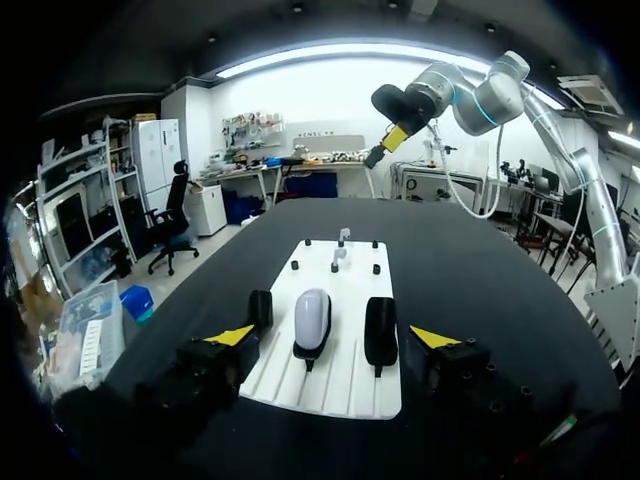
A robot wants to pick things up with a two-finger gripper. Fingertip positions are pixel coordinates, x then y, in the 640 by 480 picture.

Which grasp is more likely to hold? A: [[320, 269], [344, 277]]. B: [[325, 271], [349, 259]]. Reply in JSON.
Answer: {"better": "B", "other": "misses"}

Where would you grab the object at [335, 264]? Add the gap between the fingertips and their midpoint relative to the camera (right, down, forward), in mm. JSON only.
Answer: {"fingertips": [[325, 266], [352, 264]], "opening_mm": 38, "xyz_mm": [6, 20, 306]}

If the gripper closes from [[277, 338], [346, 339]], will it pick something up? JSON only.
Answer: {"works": true}

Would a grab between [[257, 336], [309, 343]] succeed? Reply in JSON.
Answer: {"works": false, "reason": "finger_hits_object"}

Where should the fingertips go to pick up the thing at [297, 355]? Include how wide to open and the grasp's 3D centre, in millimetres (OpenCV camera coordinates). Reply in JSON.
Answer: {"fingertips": [[287, 328], [340, 331]], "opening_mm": 49, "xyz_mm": [-20, 71, 181]}

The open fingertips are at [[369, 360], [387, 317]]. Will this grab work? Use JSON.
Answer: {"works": false, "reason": "slips"}

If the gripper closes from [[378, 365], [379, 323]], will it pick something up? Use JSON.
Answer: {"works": false, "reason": "too_narrow"}

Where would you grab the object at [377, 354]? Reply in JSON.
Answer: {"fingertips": [[351, 341], [405, 342]]}

